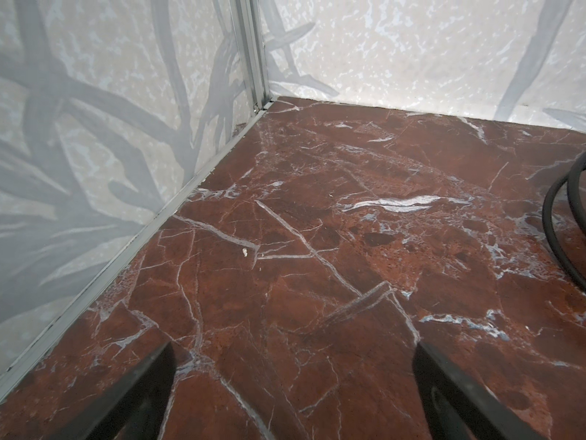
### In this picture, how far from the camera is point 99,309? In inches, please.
approximately 7.9 inches

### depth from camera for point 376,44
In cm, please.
approximately 35.9 centimeters

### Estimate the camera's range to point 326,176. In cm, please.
approximately 28.4 centimeters

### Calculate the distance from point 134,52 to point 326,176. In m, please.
approximately 0.243 meters

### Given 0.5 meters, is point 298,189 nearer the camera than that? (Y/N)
Y

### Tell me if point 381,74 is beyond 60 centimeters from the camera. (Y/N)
N

